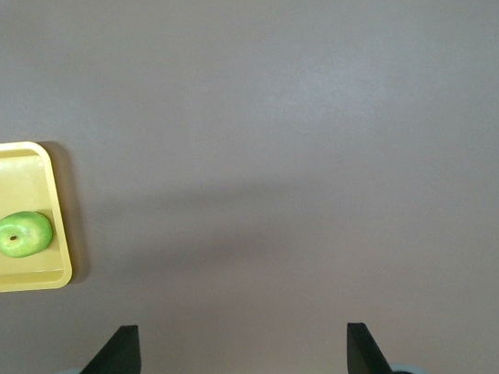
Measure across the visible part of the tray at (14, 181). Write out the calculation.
Real size ≈ 25.8 cm
Edge pixels: (12, 143), (22, 289)
Size in pixels = √((22 − 12)² + (289 − 143)²) = 146 px
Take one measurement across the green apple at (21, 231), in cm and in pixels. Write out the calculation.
Real size ≈ 7.5 cm
Edge pixels: (15, 212), (30, 255)
Size in pixels = √((30 − 15)² + (255 − 212)²) = 46 px
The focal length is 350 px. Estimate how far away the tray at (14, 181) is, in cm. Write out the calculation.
Distance from the camera = focal length × real size ÷ size in pixels = 350 × 25.8 ÷ 146 = 61.8 cm
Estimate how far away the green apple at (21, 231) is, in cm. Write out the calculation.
Distance from the camera = focal length × real size ÷ size in pixels = 350 × 7.5 ÷ 46 = 57.1 cm
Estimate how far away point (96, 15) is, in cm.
56.7
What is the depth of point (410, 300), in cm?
64.2
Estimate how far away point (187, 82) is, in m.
0.582
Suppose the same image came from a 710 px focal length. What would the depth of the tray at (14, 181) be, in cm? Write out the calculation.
Distance from the camera = focal length × real size ÷ size in pixels = 710 × 25.8 ÷ 146 = 125.5 cm
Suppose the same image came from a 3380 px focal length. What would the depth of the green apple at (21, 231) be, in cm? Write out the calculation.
Distance from the camera = focal length × real size ÷ size in pixels = 3380 × 7.5 ÷ 46 = 551.1 cm
